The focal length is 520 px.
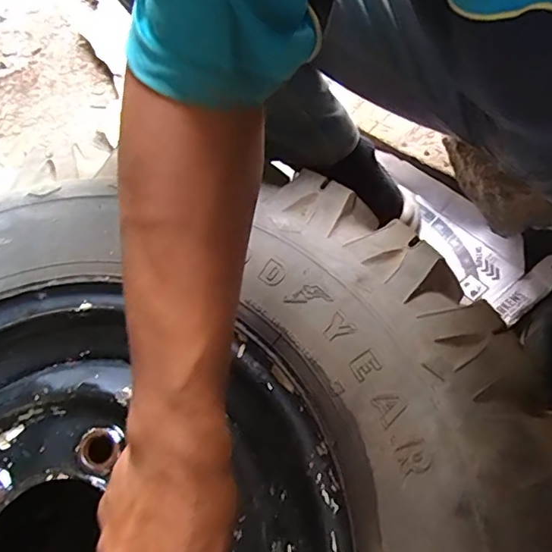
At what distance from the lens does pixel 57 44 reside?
0.931 m

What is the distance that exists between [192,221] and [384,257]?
215 millimetres

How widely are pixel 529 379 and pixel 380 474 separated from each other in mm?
144

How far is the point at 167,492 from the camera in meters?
0.292

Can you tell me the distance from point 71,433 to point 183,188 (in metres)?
0.266

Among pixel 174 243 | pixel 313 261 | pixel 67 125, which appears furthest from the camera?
pixel 67 125

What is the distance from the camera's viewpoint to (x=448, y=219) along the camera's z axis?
0.682m

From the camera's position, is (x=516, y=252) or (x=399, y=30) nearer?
(x=399, y=30)

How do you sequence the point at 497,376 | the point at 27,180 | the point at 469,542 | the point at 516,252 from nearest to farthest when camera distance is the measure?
1. the point at 469,542
2. the point at 497,376
3. the point at 27,180
4. the point at 516,252

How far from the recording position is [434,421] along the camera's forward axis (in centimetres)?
37.1

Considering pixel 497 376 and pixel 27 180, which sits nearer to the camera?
pixel 497 376

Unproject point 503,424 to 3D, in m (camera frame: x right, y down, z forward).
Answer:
(0.158, 0.103, 0.378)

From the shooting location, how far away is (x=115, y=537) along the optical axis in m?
0.305

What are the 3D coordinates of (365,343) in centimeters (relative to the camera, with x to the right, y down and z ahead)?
(6.7, 5.1, 40.5)

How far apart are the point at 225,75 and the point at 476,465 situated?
0.293 m

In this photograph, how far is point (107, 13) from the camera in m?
0.972

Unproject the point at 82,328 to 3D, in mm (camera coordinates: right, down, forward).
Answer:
(-183, 49, 486)

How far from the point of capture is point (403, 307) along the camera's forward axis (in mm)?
420

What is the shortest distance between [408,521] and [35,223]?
1.301 ft

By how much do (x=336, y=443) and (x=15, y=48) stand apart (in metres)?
0.928

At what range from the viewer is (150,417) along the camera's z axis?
0.294 m

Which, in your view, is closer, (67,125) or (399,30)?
(399,30)

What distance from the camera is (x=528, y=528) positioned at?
0.343 m
